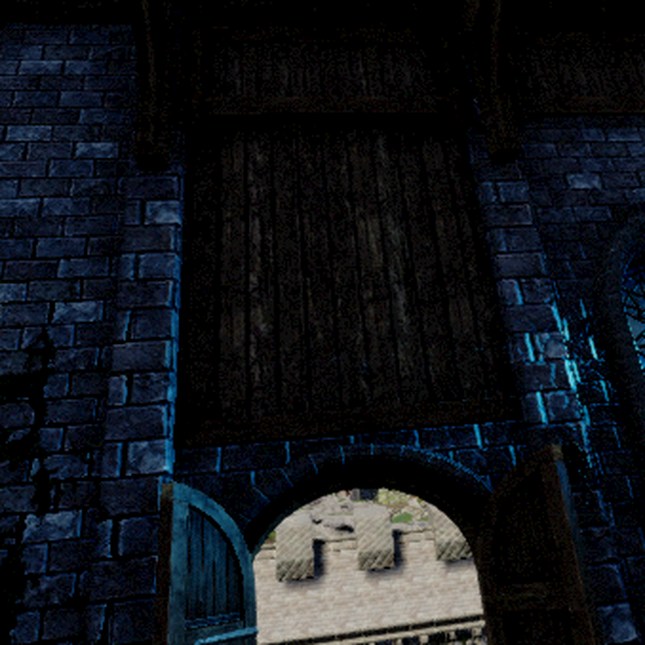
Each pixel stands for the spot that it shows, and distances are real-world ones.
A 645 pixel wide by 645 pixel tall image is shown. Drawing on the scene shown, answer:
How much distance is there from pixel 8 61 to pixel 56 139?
3.34 ft

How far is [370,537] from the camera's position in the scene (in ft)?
76.7

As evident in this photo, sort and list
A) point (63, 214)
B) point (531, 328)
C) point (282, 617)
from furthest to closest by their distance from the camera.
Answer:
point (282, 617)
point (63, 214)
point (531, 328)

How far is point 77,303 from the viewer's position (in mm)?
4836

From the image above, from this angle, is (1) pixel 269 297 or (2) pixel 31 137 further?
(2) pixel 31 137

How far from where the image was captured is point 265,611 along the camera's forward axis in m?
23.0

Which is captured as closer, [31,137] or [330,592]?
[31,137]

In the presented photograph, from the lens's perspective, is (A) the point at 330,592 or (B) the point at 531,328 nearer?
(B) the point at 531,328

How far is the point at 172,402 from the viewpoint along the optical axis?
14.8ft

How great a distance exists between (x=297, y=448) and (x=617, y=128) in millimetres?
4298

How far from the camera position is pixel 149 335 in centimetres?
467

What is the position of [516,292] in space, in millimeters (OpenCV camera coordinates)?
(1608, -256, 4819)

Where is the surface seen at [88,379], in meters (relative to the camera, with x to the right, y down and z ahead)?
(-1.62, 0.39, 4.61)

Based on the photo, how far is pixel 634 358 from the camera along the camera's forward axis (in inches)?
172

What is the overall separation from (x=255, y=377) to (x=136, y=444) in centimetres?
92

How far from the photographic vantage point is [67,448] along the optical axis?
443 centimetres

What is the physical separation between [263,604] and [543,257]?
2136cm

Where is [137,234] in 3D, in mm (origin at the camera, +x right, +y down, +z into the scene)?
(-1416, -707, 4990)

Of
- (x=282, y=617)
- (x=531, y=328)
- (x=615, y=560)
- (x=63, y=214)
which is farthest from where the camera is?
(x=282, y=617)

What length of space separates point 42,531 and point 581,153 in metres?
5.29

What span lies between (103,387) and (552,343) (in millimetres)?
3366

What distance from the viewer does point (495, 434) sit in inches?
179

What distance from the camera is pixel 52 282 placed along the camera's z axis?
4.90 meters
